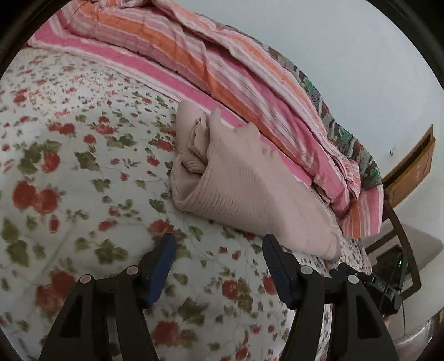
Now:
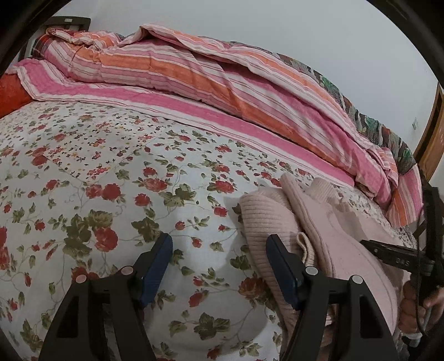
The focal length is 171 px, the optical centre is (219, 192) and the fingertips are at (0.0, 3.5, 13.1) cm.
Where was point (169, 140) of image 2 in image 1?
[131, 98]
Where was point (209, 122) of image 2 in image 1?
[176, 92]
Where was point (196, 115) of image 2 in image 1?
[167, 84]
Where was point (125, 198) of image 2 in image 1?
[76, 135]
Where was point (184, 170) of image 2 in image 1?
[133, 124]
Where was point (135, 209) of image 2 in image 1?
[81, 144]
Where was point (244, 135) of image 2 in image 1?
[206, 110]
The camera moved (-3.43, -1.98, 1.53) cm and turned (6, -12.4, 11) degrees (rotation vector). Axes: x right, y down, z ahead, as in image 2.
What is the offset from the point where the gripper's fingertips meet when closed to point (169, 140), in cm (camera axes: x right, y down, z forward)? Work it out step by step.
Match in image 1: (131, 98)
Lens distortion: too large to triangulate
Depth by eye ≈ 21.8 cm
Right of the camera ≈ -6.8 cm
Down from the camera ≈ -7.2 cm
From the fingertips = (right, down, depth) - fingertips = (-6.8, -7.2, 21.8) - (0.0, 3.5, 13.1) = (-6.8, -10.7, 8.7) cm
Would the fingertips close on that exact spot? no
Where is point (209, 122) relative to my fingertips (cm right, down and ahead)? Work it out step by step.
Match in image 1: (176, 92)
Lens distortion: too large to triangulate
Depth by eye ≈ 31.2 cm
Right of the camera ≈ -1.9 cm
Down from the camera ≈ -13.7 cm
From the fingertips = (right, down, depth) - fingertips = (-1.9, -13.7, 31.2) - (0.0, 3.5, 13.1) = (-1.9, -17.2, 18.1) cm
Would the fingertips close on that exact spot? no
